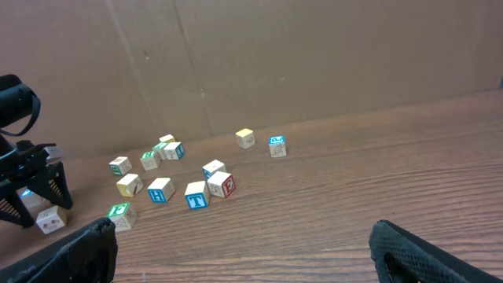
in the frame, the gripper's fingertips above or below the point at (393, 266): Above.
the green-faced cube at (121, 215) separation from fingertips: 0.36 m.
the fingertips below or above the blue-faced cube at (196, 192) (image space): Below.
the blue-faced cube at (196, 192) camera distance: 0.39 m.
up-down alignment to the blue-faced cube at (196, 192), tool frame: 0.17 m down.
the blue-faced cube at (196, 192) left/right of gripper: Left.
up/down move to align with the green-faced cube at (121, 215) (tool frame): 0.19 m down.
